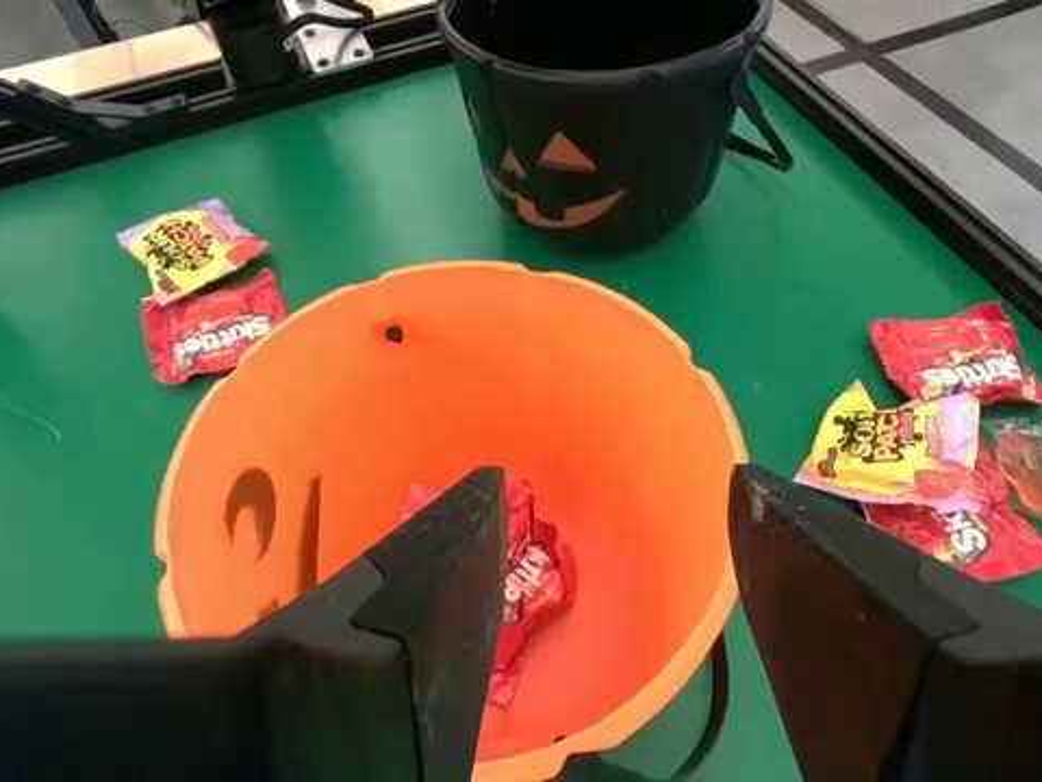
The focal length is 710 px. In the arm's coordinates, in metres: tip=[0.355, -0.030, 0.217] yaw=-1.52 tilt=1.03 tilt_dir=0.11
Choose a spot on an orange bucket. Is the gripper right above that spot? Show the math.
Orange bucket: at (450, 368)
Spot straight below the gripper: (622, 772)
Gap right in the image ≈ -0.062 m
Gap up in the image ≈ 0.133 m
Image right, in the arm's axes = (cos(yaw), sin(yaw)) = (cos(-1.52), sin(-1.52)) = (0.051, -0.999)
Image up, in the arm's axes = (-sin(yaw), cos(yaw)) = (0.999, 0.051)
Move = gap right × image right + gap up × image up = -0.062 × (0.051, -0.999) + 0.133 × (0.999, 0.051) = (0.130, 0.069) m
Goal = tip + move = (0.355, -0.030) + (0.130, 0.069) = (0.485, 0.039) m
Distance to move = √(0.130² + 0.069²) = 0.147 m
Lined up (within 0.02 m)? 0.147 ≥ 0.02, so no
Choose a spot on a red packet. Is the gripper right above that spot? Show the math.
Red packet: at (205, 329)
Spot straight below the gripper: (622, 772)
Gap right in the image ≈ -0.235 m
Gap up in the image ≈ 0.235 m
Image right, in the arm's axes = (cos(yaw), sin(yaw)) = (cos(-1.52), sin(-1.52)) = (0.051, -0.999)
Image up, in the arm's axes = (-sin(yaw), cos(yaw)) = (0.999, 0.051)
Move = gap right × image right + gap up × image up = -0.235 × (0.051, -0.999) + 0.235 × (0.999, 0.051) = (0.223, 0.247) m
Goal = tip + move = (0.355, -0.030) + (0.223, 0.247) = (0.578, 0.217) m
Distance to move = √(0.223² + 0.247²) = 0.333 m
Lined up (within 0.02 m)? 0.333 ≥ 0.02, so no
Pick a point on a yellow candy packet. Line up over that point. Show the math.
Yellow candy packet: at (189, 246)
Spot straight below the gripper: (622, 772)
Gap right in the image ≈ -0.257 m
Gap up in the image ≈ 0.294 m
Image right, in the arm's axes = (cos(yaw), sin(yaw)) = (cos(-1.52), sin(-1.52)) = (0.051, -0.999)
Image up, in the arm's axes = (-sin(yaw), cos(yaw)) = (0.999, 0.051)
Move = gap right × image right + gap up × image up = -0.257 × (0.051, -0.999) + 0.294 × (0.999, 0.051) = (0.281, 0.272) m
Goal = tip + move = (0.355, -0.030) + (0.281, 0.272) = (0.636, 0.242) m
Distance to move = √(0.281² + 0.272²) = 0.391 m
Lined up to begin with (within 0.02 m)? 0.391 ≥ 0.02, so no
